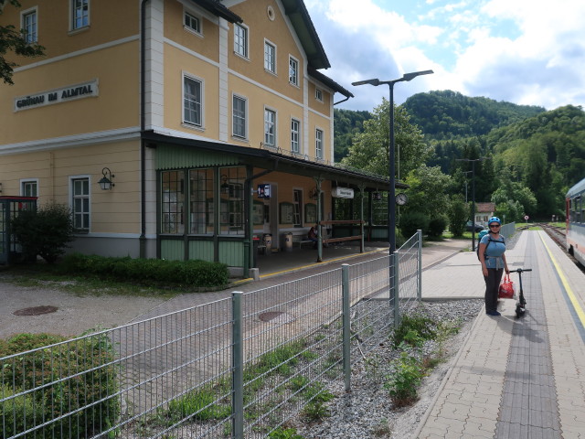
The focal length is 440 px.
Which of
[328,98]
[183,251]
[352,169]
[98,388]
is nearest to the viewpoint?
[98,388]

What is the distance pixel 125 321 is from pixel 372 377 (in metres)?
4.56

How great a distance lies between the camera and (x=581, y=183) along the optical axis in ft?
50.5

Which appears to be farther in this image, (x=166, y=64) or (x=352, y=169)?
(x=352, y=169)

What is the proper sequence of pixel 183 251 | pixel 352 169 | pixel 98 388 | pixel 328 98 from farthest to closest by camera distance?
1. pixel 328 98
2. pixel 352 169
3. pixel 183 251
4. pixel 98 388

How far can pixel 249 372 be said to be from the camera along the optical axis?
3.51 meters

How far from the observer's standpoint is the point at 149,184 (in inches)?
521

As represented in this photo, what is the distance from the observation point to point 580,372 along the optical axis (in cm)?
493

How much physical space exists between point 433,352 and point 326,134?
19.6 meters

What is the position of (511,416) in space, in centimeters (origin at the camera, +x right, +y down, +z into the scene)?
(192, 173, 388)

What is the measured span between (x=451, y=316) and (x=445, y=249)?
61.3ft

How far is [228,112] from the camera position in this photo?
53.9 ft

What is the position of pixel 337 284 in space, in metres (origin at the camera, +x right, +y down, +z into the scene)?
(0.50, 0.73, 4.93)

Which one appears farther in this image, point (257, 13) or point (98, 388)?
point (257, 13)

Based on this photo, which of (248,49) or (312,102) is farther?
(312,102)

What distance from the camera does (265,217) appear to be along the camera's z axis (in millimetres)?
19344

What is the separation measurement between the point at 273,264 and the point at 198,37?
26.7 feet

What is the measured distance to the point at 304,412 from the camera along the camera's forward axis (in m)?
4.45

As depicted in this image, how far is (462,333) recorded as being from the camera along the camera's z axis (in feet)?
23.3

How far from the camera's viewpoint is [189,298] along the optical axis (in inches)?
385

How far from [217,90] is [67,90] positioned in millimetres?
5047

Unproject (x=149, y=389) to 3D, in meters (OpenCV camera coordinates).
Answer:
(-0.92, 1.09, 2.85)

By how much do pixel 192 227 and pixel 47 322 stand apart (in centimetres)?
560
